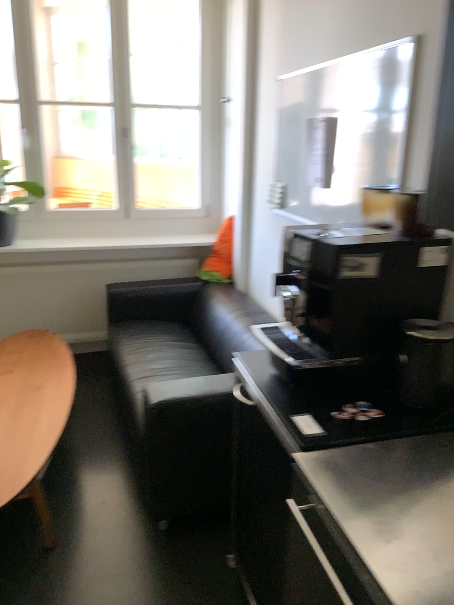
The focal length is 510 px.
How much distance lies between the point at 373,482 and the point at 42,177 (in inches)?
125

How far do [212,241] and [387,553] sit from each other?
3126 mm

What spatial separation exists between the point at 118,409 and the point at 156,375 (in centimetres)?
74

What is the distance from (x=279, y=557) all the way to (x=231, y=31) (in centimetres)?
342

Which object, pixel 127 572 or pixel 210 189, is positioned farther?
pixel 210 189

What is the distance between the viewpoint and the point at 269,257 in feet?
10.3

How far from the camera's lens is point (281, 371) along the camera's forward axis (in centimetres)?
152

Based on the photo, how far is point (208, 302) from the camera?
3.17 metres

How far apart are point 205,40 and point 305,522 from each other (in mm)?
3436

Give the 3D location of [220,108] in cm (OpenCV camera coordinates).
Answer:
(-5, -139, 374)

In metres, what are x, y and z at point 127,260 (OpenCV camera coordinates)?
(-0.74, -0.27, 3.78)

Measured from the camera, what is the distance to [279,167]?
2.84 metres

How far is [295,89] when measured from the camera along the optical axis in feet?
8.47

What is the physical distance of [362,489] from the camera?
106cm

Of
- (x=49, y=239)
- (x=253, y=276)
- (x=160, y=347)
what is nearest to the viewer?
(x=160, y=347)

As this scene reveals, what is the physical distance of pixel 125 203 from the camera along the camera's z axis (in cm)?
375

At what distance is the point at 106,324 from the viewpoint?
3.51m

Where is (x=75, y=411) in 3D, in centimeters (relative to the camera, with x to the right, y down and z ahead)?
(-91, 70, 307)

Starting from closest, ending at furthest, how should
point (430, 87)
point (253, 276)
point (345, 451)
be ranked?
1. point (345, 451)
2. point (430, 87)
3. point (253, 276)

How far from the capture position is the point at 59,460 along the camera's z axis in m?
2.58

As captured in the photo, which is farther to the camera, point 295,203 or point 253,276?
point 253,276

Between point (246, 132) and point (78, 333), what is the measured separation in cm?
188

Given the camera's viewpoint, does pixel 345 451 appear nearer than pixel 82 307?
Yes
